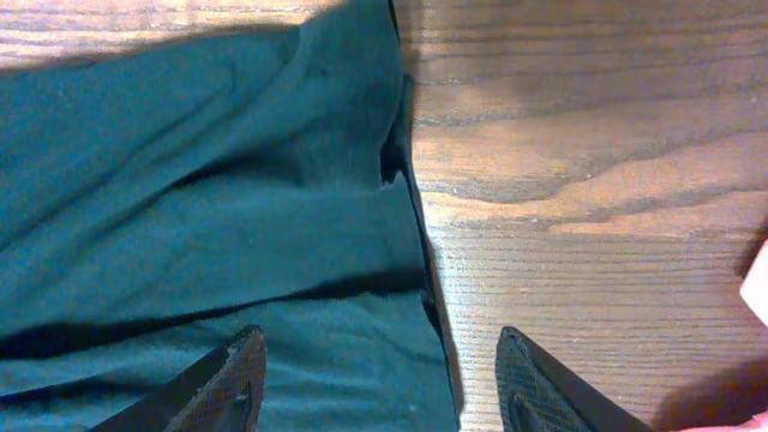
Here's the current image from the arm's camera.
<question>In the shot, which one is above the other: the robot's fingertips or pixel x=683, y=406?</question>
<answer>The robot's fingertips</answer>
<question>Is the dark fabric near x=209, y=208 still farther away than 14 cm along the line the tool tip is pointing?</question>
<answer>Nope</answer>
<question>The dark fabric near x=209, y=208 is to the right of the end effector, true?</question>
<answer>Nope</answer>
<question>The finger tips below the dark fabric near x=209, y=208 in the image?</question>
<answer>Yep</answer>
